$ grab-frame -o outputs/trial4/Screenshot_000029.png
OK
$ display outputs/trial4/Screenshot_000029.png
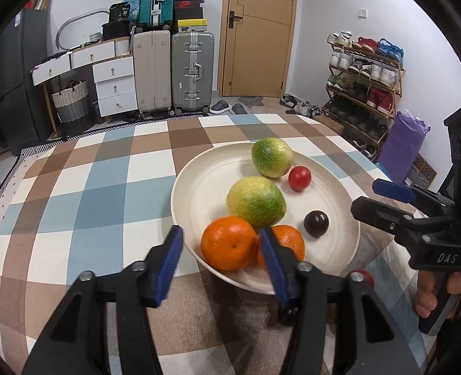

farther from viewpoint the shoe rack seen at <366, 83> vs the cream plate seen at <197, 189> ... The shoe rack.
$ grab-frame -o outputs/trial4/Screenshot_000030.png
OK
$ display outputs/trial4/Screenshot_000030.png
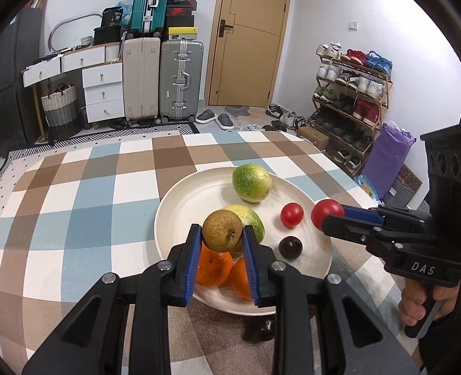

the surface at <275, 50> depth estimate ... 182.5 centimetres.
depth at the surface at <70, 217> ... 17.4 centimetres.
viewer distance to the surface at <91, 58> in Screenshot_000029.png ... 84.7 centimetres.
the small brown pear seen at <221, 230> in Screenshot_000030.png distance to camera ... 11.1 centimetres.
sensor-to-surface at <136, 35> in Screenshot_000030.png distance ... 93.3 centimetres.
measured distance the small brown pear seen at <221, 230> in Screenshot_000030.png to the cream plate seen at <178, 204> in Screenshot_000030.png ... 11.8 centimetres.
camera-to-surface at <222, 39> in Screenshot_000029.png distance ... 152.0 centimetres.
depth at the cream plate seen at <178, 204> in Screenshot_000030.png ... 21.5 centimetres.
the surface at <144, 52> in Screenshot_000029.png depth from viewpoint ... 102.2 centimetres.
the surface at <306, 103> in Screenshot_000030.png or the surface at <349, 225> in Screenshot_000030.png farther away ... The surface at <306, 103> in Screenshot_000030.png.
